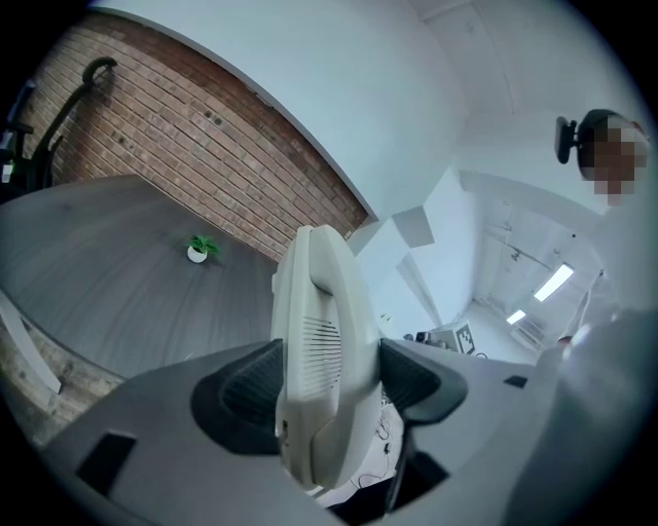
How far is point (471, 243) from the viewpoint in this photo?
1.90 metres

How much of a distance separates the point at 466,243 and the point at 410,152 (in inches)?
69.45

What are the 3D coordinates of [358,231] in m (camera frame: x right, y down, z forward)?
(0.209, -0.239, 1.089)

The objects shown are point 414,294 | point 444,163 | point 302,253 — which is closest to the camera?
point 302,253

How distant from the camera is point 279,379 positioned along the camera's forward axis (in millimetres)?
77

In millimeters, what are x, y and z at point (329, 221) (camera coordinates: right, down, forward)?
(2, -287, 999)

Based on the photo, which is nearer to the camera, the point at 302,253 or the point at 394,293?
the point at 302,253

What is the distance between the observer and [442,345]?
0.666 ft

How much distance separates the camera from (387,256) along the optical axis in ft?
3.59

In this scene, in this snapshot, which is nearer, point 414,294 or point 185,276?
point 185,276

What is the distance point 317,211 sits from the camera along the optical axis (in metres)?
0.93

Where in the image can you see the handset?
(320, 340)

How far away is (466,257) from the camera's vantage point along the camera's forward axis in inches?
79.05

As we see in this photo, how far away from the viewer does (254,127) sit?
0.57m

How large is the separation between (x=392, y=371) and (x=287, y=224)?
922mm

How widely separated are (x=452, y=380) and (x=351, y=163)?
91.4cm

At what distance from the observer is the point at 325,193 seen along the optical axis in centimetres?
89.7

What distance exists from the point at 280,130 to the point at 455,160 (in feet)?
3.72
